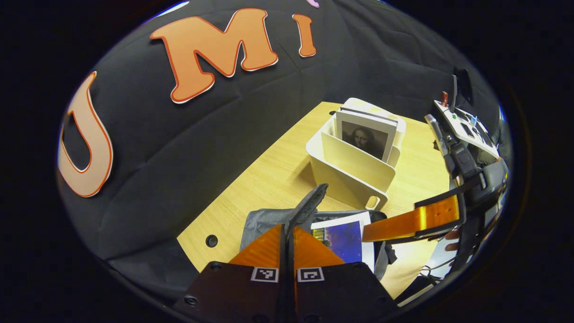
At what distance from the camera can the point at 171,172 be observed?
0.349 meters

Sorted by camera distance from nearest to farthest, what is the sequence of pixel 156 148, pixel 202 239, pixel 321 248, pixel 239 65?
1. pixel 321 248
2. pixel 156 148
3. pixel 239 65
4. pixel 202 239

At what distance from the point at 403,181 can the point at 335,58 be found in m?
0.904

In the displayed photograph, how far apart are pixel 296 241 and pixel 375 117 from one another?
0.353 m

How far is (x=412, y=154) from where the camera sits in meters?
0.479

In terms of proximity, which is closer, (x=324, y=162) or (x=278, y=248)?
(x=278, y=248)

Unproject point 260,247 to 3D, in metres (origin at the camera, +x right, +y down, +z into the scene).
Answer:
(-0.018, 0.069, 0.089)

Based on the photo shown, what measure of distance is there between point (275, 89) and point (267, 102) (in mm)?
74

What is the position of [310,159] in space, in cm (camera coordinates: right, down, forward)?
(6.0, -0.6, 37.8)

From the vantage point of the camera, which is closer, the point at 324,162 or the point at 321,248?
the point at 321,248

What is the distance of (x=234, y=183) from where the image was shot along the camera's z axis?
58.7cm

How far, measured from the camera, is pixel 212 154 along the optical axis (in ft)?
1.476

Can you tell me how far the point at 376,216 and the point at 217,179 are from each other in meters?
0.537

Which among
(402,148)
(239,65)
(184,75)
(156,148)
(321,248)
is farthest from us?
(402,148)

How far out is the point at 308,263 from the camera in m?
0.070

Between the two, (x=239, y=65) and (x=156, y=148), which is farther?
(x=239, y=65)

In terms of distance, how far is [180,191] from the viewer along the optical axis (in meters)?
0.397

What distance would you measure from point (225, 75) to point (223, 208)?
51.5 cm

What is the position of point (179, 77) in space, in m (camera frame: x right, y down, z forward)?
(-0.257, -0.236, 0.240)

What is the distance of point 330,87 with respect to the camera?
2.847 ft

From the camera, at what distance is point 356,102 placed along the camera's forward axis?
497 millimetres

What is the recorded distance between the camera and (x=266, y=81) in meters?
0.466

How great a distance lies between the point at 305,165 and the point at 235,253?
0.443m
